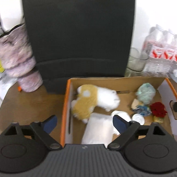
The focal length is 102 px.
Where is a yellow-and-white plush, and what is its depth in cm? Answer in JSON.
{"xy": [92, 100], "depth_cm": 26.2}
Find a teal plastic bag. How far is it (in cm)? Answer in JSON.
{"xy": [146, 93], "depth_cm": 26.8}
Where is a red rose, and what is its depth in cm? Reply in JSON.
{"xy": [158, 109], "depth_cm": 24.4}
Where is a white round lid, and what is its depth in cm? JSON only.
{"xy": [138, 118], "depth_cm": 25.1}
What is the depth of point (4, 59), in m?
0.22
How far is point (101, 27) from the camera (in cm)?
18.6
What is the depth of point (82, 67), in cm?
27.1
